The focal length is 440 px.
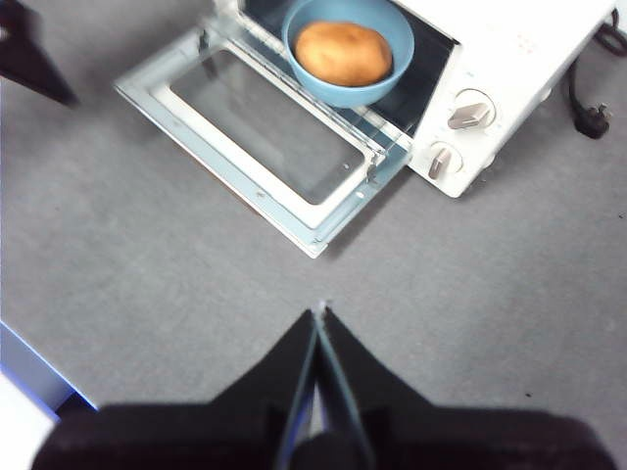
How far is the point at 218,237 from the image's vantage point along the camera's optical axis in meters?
0.47

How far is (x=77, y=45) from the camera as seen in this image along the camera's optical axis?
553mm

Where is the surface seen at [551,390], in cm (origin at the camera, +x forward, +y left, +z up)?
(43.8, -22.7, -15.5)

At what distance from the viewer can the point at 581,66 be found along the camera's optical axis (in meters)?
0.61

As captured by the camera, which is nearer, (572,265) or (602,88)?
(572,265)

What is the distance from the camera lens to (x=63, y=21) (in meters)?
0.56

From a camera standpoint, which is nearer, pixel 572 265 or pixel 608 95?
pixel 572 265

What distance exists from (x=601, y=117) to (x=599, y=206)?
0.12m

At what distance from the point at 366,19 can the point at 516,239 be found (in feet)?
0.94

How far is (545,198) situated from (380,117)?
21.9cm

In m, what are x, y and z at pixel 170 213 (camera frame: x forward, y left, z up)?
(0.478, 0.162, 0.021)

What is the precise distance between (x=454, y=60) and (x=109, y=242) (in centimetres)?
37.3

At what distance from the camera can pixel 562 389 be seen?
17.31 inches

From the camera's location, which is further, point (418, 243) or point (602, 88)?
point (602, 88)

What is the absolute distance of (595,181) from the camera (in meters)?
0.54

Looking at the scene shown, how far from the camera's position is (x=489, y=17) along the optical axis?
338mm

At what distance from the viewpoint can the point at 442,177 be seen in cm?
46.7

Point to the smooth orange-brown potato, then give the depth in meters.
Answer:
(343, 55), 0.401 meters
